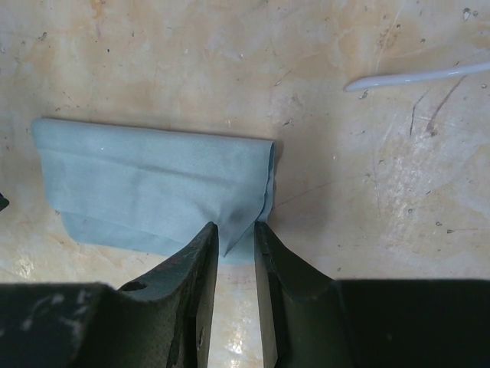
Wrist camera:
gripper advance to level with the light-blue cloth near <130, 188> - 3 cm
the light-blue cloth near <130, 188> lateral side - Left
